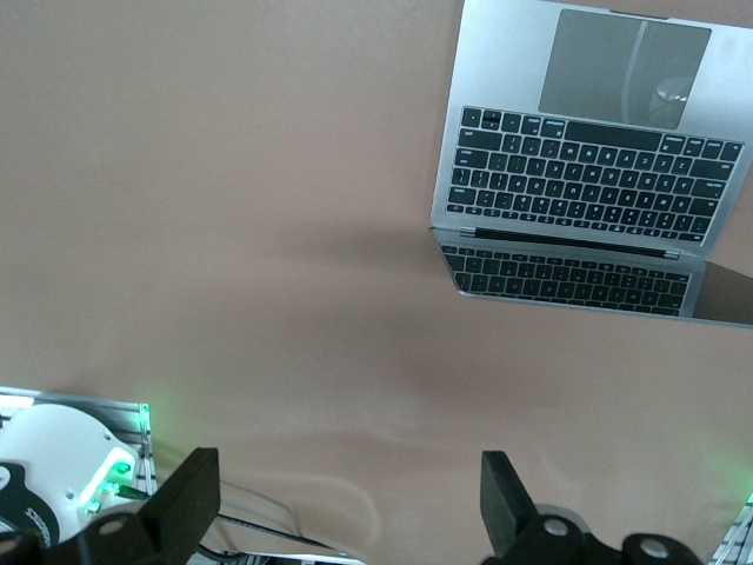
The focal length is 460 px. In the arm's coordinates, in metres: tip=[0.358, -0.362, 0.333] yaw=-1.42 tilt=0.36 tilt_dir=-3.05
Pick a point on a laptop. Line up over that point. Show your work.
Laptop: pixel (587, 177)
Going straight down, the gripper lands at: (375, 206)
Gap right in the picture ≈ 0.210 m
Gap up in the picture ≈ 0.028 m
Picture right, in the arm's axes = (cos(yaw), sin(yaw)) = (cos(-1.42), sin(-1.42)) = (0.150, -0.989)
Picture up, in the arm's axes = (-sin(yaw), cos(yaw)) = (0.989, 0.150)
Move = gap right · picture right + gap up · picture up = 0.210 · (0.150, -0.989) + 0.028 · (0.989, 0.150) = (0.059, -0.203) m
New position = tip + move = (0.358, -0.362) + (0.059, -0.203) = (0.417, -0.565) m
Length of the move = √(0.059² + (-0.203)²) = 0.211 m
Lined up before moving (within 0.02 m)? 0.211 ≥ 0.02, so no
